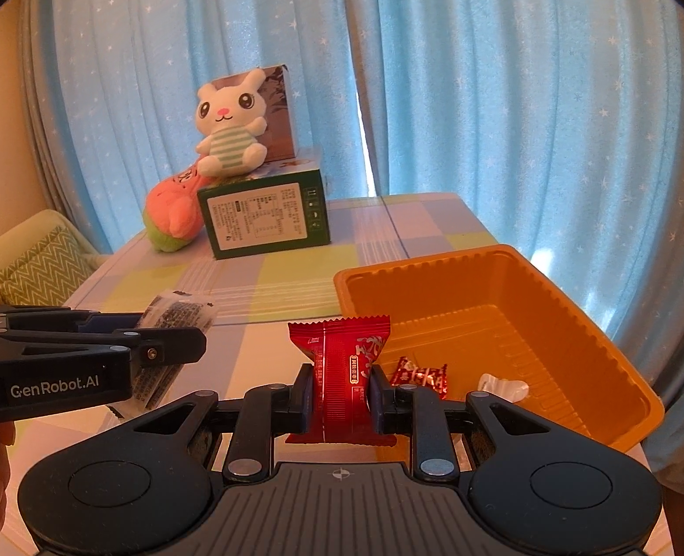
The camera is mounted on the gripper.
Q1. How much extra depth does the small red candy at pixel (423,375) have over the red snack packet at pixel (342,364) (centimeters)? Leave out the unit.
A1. 14.1

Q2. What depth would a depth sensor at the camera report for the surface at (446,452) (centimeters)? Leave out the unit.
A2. 6.0

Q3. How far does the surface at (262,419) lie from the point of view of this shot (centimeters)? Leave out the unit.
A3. 7.4

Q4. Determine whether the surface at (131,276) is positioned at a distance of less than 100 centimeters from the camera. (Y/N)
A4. Y

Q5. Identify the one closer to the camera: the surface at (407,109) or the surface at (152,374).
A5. surface at (152,374)

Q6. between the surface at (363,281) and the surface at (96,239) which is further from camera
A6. surface at (96,239)

